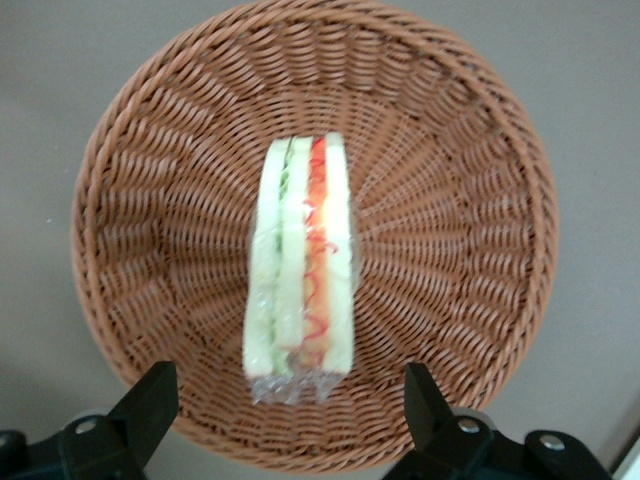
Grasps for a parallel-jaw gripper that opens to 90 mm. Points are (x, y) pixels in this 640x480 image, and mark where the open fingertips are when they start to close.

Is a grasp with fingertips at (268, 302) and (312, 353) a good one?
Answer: No

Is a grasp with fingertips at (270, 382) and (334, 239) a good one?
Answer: No

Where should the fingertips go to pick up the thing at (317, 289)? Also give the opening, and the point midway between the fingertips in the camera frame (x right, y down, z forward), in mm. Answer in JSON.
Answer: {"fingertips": [[225, 315], [379, 305]], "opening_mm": 74, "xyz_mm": [-10, 31, 187]}

